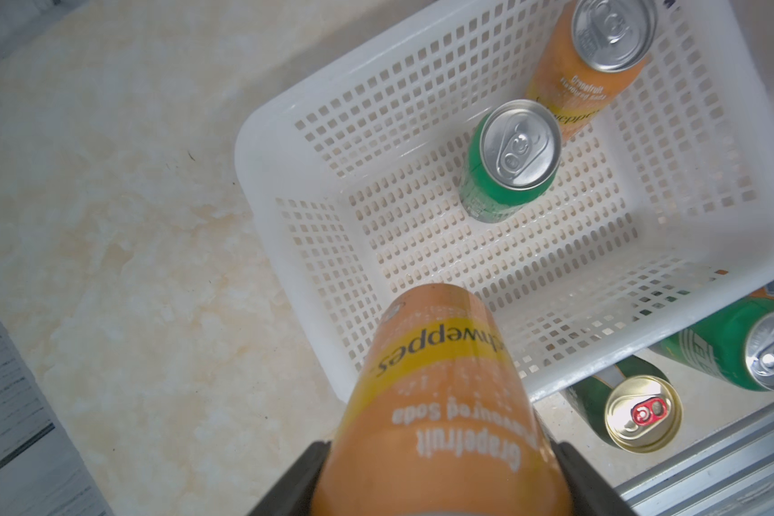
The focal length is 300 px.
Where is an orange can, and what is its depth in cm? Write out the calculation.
Location: (593, 58)
Edge pixels: (560, 16), (625, 87)
Span in pixels = √((625 − 560)² + (87 − 16)²) = 96 px
Physical span ≈ 6.1 cm
Depth = focal length × physical span ÷ span in pixels = 300 × 6.1 ÷ 96 = 19.1 cm
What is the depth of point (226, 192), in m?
0.321
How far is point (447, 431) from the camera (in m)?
0.065
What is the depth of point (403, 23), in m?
0.210
